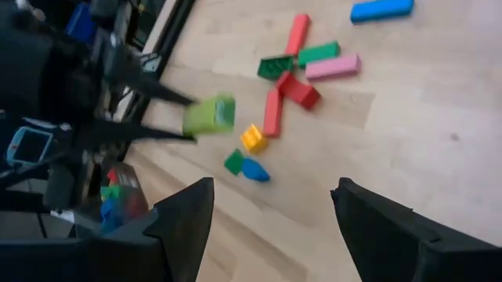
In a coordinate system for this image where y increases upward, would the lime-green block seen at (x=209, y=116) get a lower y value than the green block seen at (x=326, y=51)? yes
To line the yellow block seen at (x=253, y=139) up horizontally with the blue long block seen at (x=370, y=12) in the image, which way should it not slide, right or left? left
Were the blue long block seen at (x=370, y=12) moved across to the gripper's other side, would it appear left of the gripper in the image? yes
